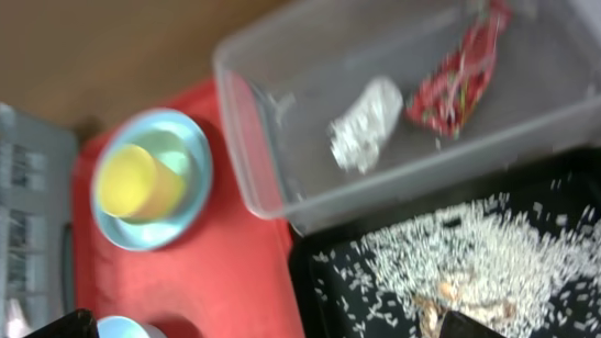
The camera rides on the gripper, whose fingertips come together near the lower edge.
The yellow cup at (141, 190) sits 29 cm from the gripper's fingertips.
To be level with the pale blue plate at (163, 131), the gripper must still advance 39 cm.
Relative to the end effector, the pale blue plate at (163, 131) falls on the left.
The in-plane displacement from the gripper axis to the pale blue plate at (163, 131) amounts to 14 cm left and 4 cm down.
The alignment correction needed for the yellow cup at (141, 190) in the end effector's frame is 13 cm left and 7 cm down.
